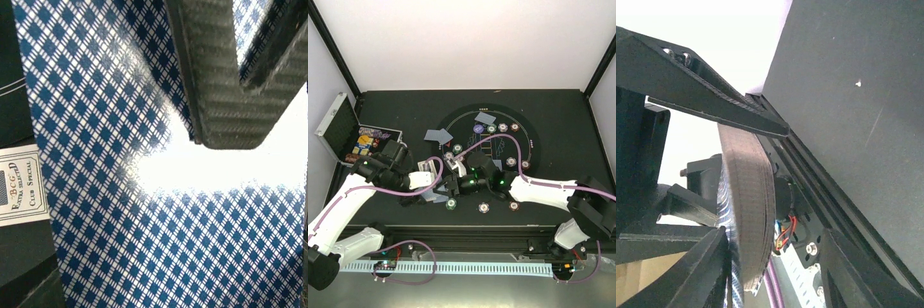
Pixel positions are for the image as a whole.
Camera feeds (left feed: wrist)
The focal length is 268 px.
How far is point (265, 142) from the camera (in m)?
0.066
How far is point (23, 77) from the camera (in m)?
0.243
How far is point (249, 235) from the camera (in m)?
0.069
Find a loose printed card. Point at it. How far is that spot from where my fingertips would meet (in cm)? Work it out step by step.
Where the fingertips would meet: pixel (196, 239), depth ≈ 9.6 cm
Loose printed card: pixel (8, 185), depth ≈ 22.0 cm
Ahead = object depth - fingertip depth = 22.0 - 9.6 = 12.4 cm
Right of the fingertips ≈ -15.7 cm
Down from the fingertips ≈ -0.1 cm
Distance = √(ahead² + right² + down²) = √(12.4² + (-15.7)² + (-0.1)²) = 20.0 cm
